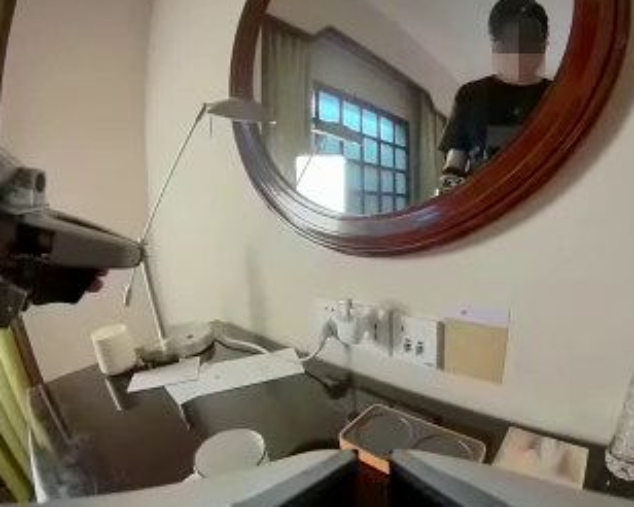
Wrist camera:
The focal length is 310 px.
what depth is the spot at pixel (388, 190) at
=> Around 483 millimeters.
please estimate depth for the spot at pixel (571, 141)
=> Around 279 millimeters.
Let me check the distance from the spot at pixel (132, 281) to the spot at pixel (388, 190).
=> Around 757 millimeters.
